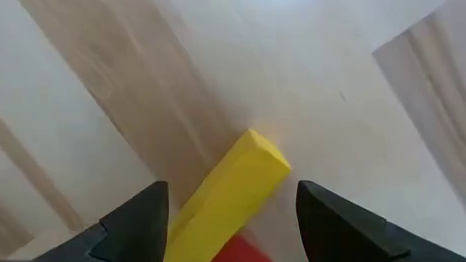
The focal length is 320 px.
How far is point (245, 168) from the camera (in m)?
0.100
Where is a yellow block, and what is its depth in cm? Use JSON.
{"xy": [234, 190], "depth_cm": 10.2}
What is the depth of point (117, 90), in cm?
12.0
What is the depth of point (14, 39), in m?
0.118
